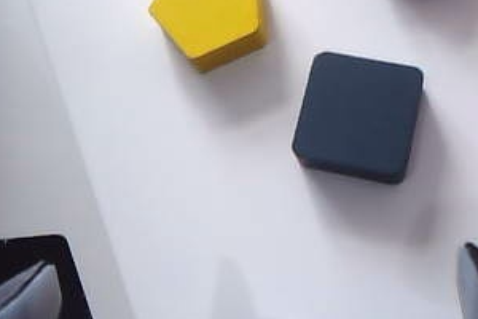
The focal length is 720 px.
### If the photo were rotated 180 degrees, which side would the slate-blue cube located at (360,102) end up on, left or right?
left

### Suppose the frame gets spun around a half turn. Would the yellow pentagon block located at (209,7) then be to the left or right of the slate-blue cube located at (360,102)?
right

